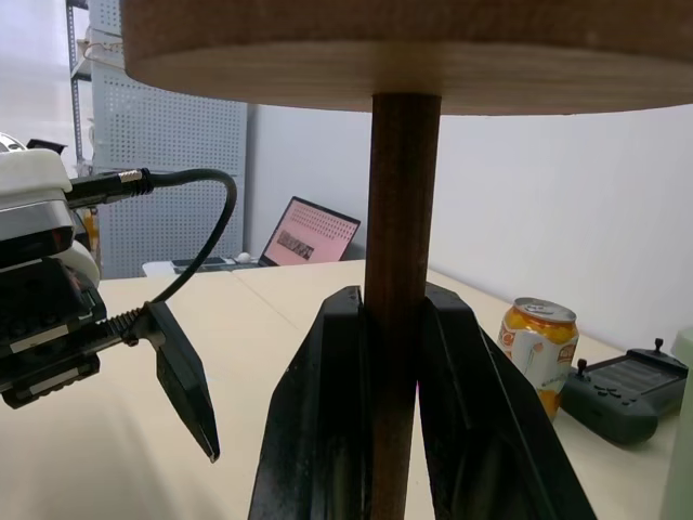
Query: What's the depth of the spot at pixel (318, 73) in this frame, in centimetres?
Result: about 6.1 cm
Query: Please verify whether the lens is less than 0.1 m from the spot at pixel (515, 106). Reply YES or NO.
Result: YES
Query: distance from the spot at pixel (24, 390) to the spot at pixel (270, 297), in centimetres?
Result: about 42.6 cm
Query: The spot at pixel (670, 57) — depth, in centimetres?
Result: about 4.9 cm
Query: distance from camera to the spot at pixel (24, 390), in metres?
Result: about 0.168 m
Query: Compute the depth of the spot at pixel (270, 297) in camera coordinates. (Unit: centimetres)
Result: about 59.3 cm
